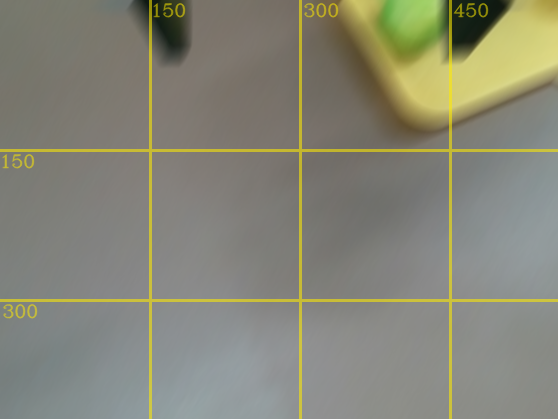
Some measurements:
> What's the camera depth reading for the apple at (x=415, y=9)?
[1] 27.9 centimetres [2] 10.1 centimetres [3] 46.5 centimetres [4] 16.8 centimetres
[3] 46.5 centimetres
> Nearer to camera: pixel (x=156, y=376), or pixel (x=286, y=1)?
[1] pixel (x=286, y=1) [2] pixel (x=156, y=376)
[2] pixel (x=156, y=376)
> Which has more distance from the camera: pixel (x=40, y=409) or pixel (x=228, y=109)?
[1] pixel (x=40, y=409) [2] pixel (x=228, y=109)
[2] pixel (x=228, y=109)
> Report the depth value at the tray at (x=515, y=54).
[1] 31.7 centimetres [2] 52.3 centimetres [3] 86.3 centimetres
[2] 52.3 centimetres
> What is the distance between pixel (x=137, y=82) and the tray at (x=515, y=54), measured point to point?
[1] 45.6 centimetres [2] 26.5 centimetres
[1] 45.6 centimetres
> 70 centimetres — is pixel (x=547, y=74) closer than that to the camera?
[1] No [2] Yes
[2] Yes
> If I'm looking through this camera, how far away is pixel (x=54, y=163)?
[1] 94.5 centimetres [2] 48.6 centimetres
[2] 48.6 centimetres
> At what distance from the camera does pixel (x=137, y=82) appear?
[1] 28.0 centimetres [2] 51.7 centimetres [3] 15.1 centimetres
[2] 51.7 centimetres
